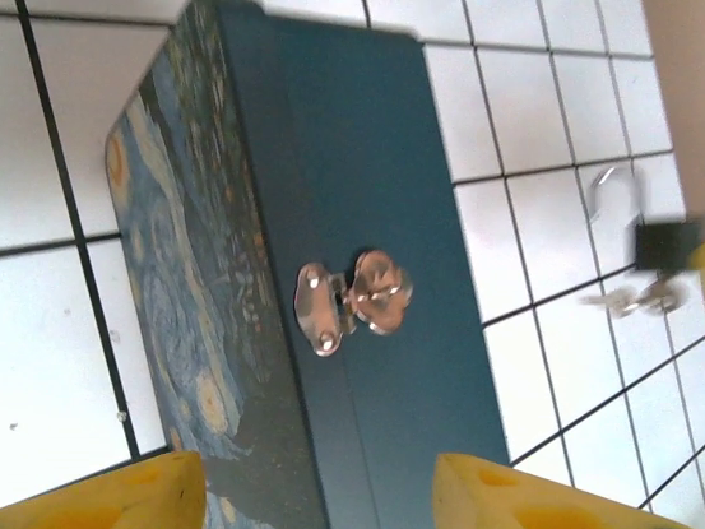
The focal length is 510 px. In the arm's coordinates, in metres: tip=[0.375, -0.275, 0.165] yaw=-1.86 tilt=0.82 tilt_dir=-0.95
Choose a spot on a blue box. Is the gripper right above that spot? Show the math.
Blue box: at (403, 202)
Where the gripper would land: (124, 414)
Error right in the picture ≈ 0.047 m
Error up in the picture ≈ 0.068 m
Picture right, in the arm's axes = (cos(yaw), sin(yaw)) = (cos(-1.86), sin(-1.86)) = (-0.285, -0.958)
Picture up, in the arm's axes = (-sin(yaw), cos(yaw)) = (0.958, -0.285)
Move = error right * picture right + error up * picture up = 0.047 * (-0.285, -0.958) + 0.068 * (0.958, -0.285) = (0.052, -0.064) m
Target = tip + move = (0.375, -0.275) + (0.052, -0.064) = (0.427, -0.339) m
Length of the move = sqrt(0.052^2 + (-0.064)^2) = 0.082 m
Lined up (within 0.02 m)? 0.082 >= 0.02, so no
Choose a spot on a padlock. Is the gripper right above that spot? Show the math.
Padlock: at (667, 244)
Where the gripper would land: (124, 414)
Error right in the picture ≈ 0.225 m
Error up in the picture ≈ 0.081 m
Picture right, in the arm's axes = (cos(yaw), sin(yaw)) = (cos(-1.86), sin(-1.86)) = (-0.285, -0.958)
Picture up, in the arm's axes = (-sin(yaw), cos(yaw)) = (0.958, -0.285)
Move = error right * picture right + error up * picture up = 0.225 * (-0.285, -0.958) + 0.081 * (0.958, -0.285) = (0.013, -0.239) m
Target = tip + move = (0.375, -0.275) + (0.013, -0.239) = (0.388, -0.514) m
Length of the move = sqrt(0.013^2 + (-0.239)^2) = 0.239 m
Lined up (within 0.02 m)? 0.239 >= 0.02, so no
